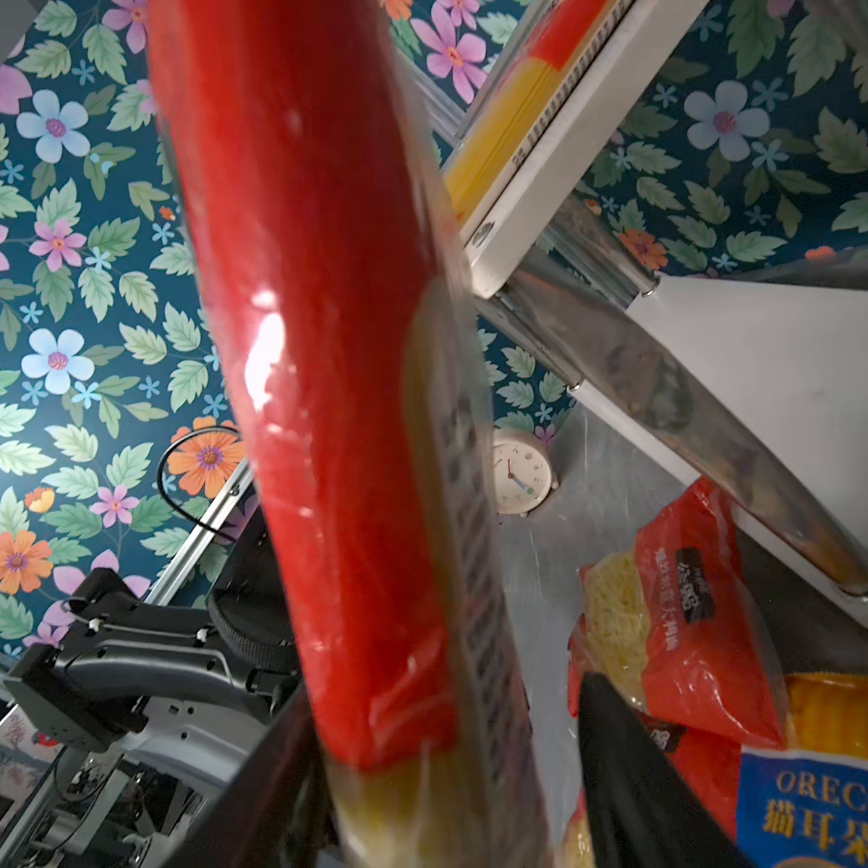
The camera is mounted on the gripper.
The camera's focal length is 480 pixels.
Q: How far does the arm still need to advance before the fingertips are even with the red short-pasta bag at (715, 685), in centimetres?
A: 14.8 centimetres.
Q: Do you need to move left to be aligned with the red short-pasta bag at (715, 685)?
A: No.
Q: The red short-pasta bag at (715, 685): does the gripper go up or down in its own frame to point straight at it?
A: Down.
